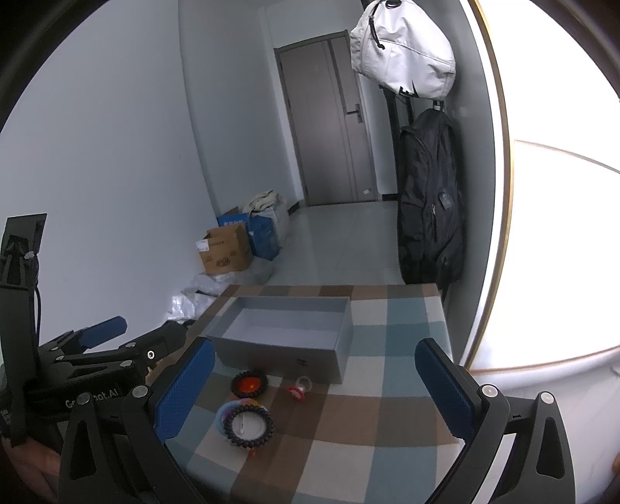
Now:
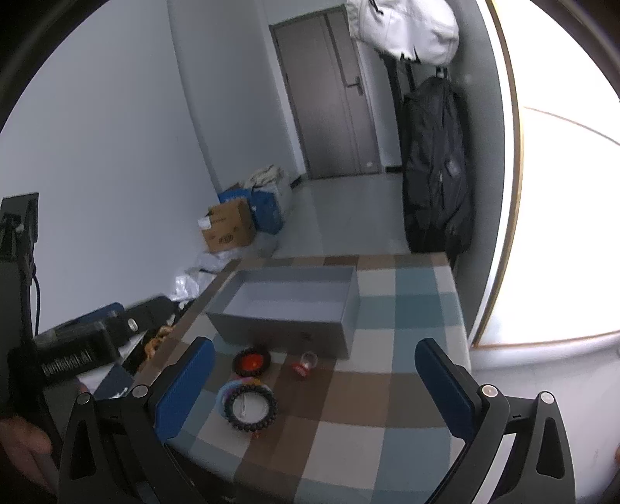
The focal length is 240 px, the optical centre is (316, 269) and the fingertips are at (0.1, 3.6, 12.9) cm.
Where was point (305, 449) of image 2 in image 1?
[300, 466]
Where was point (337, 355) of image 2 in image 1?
[330, 380]
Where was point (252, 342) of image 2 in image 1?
[250, 366]
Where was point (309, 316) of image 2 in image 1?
[305, 343]
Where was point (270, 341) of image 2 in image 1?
[267, 365]
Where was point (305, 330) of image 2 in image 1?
[300, 356]
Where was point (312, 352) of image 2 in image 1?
[307, 377]
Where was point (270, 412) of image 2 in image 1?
[267, 431]
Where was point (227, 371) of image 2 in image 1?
[225, 392]
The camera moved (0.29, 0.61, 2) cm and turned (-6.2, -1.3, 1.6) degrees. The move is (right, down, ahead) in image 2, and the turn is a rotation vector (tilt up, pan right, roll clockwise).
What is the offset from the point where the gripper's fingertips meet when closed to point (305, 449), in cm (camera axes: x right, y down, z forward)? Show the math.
Match in image 1: (300, 466)
Lens distortion: too large to triangulate
Estimated depth ≈ 17.6 cm
Right of the camera ≈ -1.0 cm
Down from the camera ≈ 16.7 cm
Offset = (right, down, depth) − fingertips = (-1.0, 16.7, 17.6) − (0.1, 3.6, 12.9) = (-1.1, 13.1, 4.7) cm
Between the fingers? no
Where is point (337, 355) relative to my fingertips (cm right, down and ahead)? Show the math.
Match in image 1: (330, 380)
Lens distortion: small
With the camera's turn undone = (330, 380) rotated by (6.2, 1.3, -1.6) degrees = (337, 350)
Parallax in y = 350 − 355 = -5 px, too small to triangulate
Estimated depth ≈ 25.6 cm
Right of the camera ≈ 2.3 cm
Down from the camera ≈ 9.7 cm
Offset = (right, down, depth) − fingertips = (2.3, 9.7, 25.6) − (0.1, 3.6, 12.9) = (2.2, 6.1, 12.7) cm
Between the fingers? no
